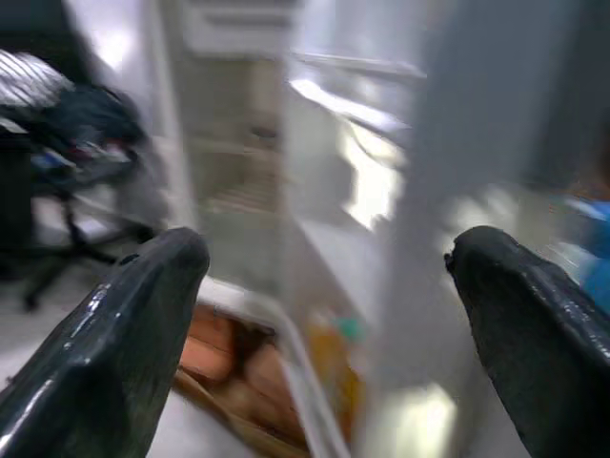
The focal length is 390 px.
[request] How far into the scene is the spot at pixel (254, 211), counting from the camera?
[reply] roughly 89.3 cm
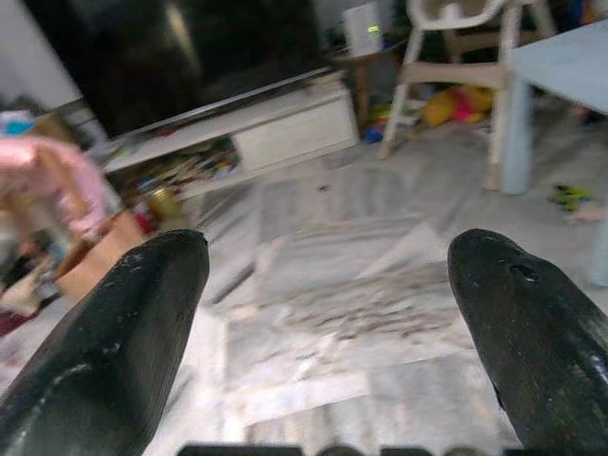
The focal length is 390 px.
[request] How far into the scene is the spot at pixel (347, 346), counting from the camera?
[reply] roughly 100.0 cm
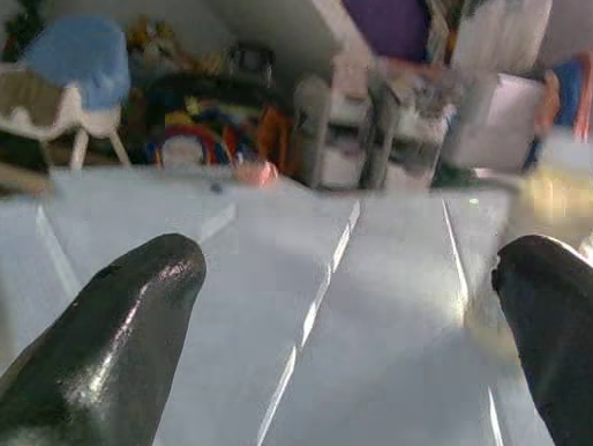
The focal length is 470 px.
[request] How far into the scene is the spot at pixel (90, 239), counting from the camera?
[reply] roughly 31.7 cm
